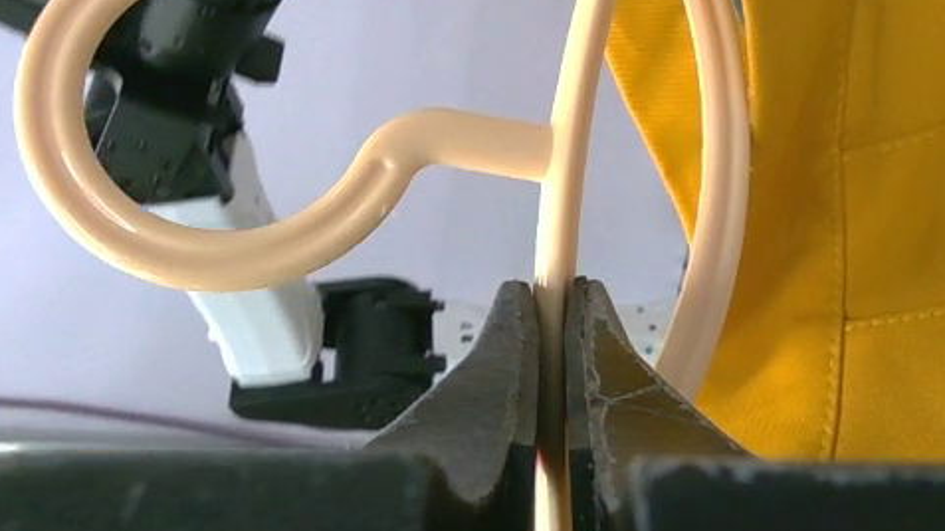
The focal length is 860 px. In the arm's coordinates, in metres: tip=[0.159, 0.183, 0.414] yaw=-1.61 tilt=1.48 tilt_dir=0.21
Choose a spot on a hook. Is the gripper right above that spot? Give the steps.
Hook: pixel (52, 102)
Spot straight below the gripper: (901, 331)
Gap right in the picture ≈ -0.006 m
Gap up in the picture ≈ 0.026 m
Picture right, in the arm's axes = (cos(yaw), sin(yaw)) = (cos(-1.61), sin(-1.61)) = (-0.039, -0.999)
Picture up, in the arm's axes = (-sin(yaw), cos(yaw)) = (0.999, -0.039)
Move = gap right * picture right + gap up * picture up = -0.006 * (-0.039, -0.999) + 0.026 * (0.999, -0.039) = (0.026, 0.005) m
Target = tip + move = (0.159, 0.183) + (0.026, 0.005) = (0.185, 0.188) m
Length of the move = sqrt(0.026^2 + 0.005^2) = 0.026 m
Lined up (within 0.02 m)? 0.026 >= 0.02, so no
